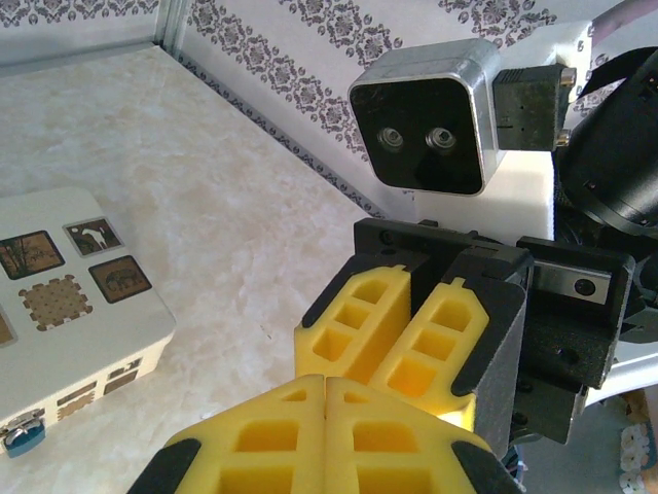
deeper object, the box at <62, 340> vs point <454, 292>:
the box at <62, 340>
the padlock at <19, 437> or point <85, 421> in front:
the padlock at <19, 437>
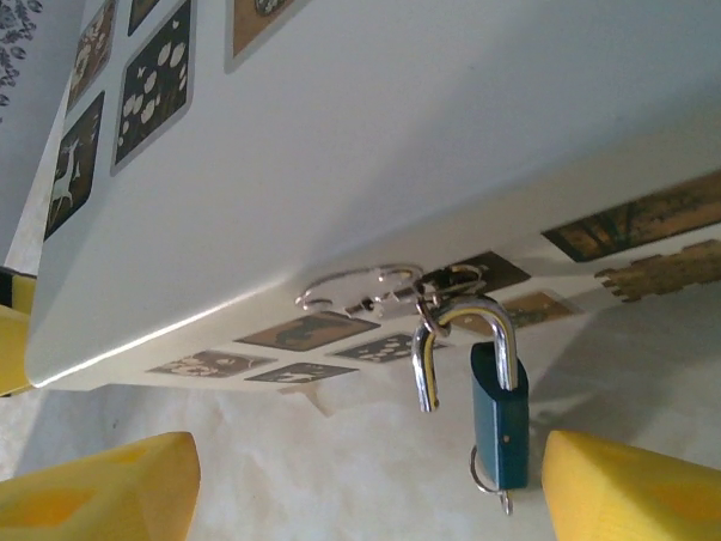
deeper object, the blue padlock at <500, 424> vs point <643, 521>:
the blue padlock at <500, 424>
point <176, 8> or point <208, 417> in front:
point <176, 8>
